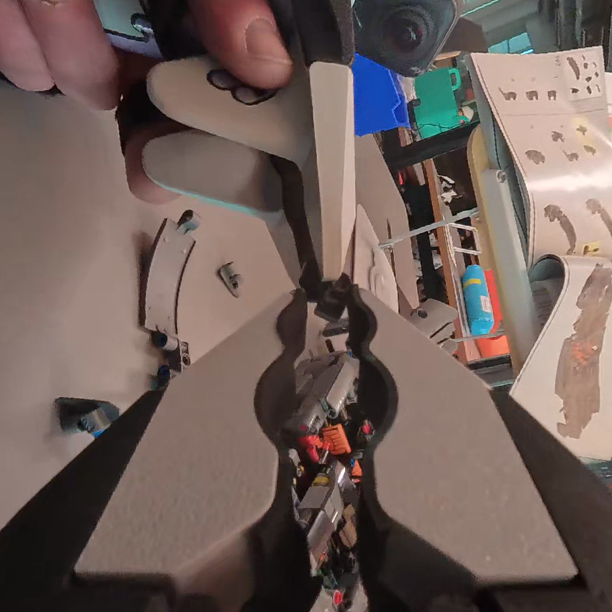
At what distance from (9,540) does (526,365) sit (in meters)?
0.51

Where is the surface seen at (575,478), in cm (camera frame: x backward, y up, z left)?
(-7.3, -2.7, -4.2)

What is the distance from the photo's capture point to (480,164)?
555 millimetres

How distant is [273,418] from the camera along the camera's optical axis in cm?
9.7

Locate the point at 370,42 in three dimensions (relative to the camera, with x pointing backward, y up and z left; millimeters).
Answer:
(-245, 123, -33)

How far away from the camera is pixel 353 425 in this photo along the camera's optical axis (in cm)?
35.4

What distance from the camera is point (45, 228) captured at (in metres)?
0.20

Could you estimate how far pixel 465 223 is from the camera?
255.5cm

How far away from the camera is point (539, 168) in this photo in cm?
54.1

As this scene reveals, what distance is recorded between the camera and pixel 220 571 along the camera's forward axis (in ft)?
0.21

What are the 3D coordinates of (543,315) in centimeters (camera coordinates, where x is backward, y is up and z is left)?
(-52.9, -1.4, -26.2)

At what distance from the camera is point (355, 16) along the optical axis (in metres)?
0.24

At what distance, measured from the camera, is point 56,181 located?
21.4cm
